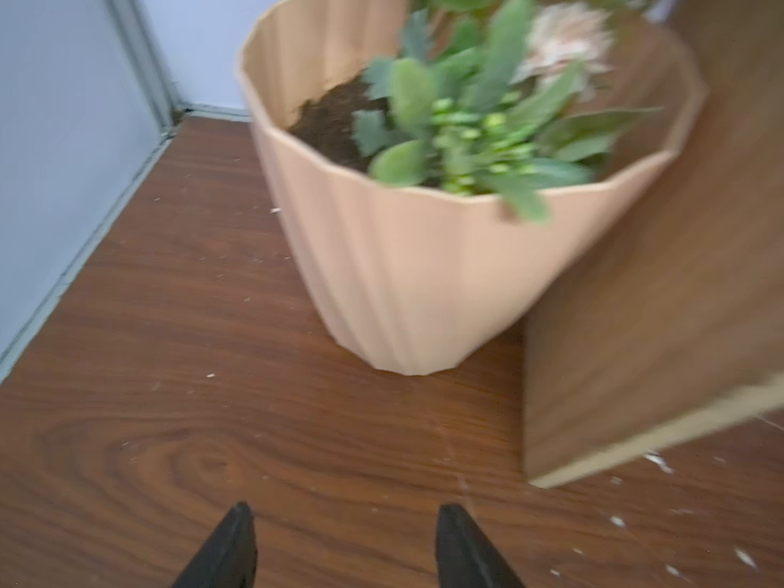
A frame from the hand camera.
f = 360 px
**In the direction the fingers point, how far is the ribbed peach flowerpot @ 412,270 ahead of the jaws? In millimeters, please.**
84

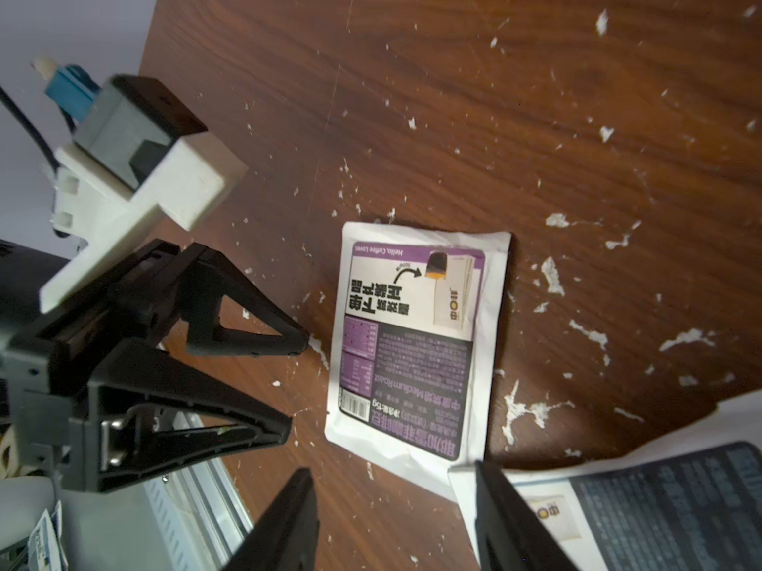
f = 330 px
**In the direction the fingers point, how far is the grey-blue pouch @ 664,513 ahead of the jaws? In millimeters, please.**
10

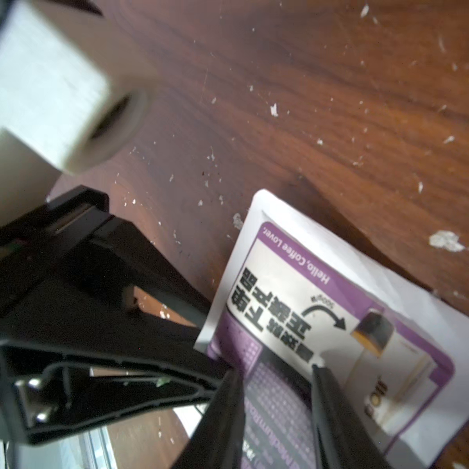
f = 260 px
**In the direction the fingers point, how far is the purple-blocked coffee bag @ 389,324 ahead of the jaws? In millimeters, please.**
8

